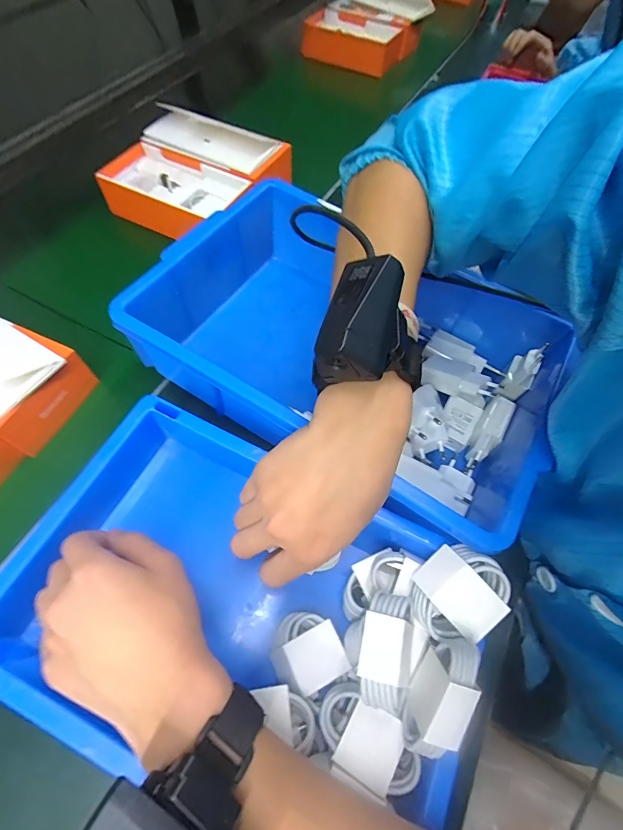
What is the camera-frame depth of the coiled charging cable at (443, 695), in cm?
23.3
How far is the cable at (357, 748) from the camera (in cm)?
24.3
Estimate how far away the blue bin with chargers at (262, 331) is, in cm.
37.9
